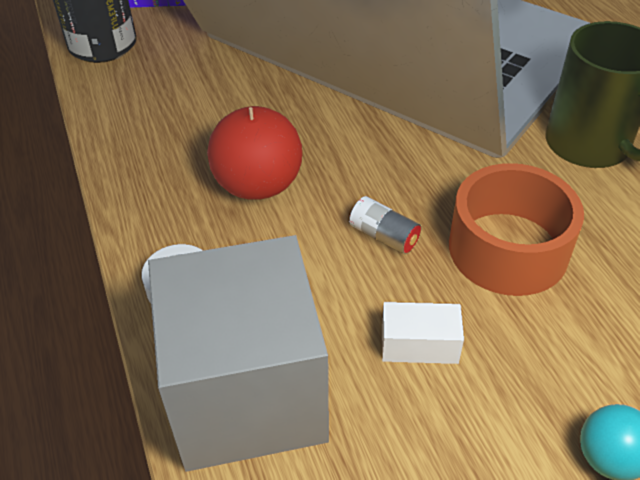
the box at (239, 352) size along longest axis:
0.131 metres
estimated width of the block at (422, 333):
0.053 metres
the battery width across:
0.025 metres
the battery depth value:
0.573 metres
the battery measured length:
0.055 metres
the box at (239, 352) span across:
0.090 metres
